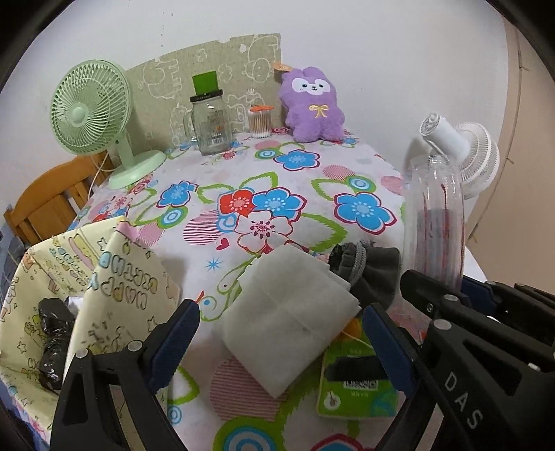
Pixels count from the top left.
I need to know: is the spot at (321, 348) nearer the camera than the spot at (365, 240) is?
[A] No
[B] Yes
[B]
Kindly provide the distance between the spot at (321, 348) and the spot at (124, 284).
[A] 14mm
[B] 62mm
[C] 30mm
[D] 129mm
[D]
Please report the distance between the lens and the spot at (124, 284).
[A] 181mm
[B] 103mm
[B]
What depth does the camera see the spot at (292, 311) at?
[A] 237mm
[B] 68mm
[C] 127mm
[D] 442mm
[C]
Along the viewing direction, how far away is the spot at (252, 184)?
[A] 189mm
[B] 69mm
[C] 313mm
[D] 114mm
[C]
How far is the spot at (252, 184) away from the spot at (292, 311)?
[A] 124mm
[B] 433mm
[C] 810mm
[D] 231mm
[D]
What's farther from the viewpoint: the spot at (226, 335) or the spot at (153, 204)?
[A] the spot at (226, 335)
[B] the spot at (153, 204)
[B]
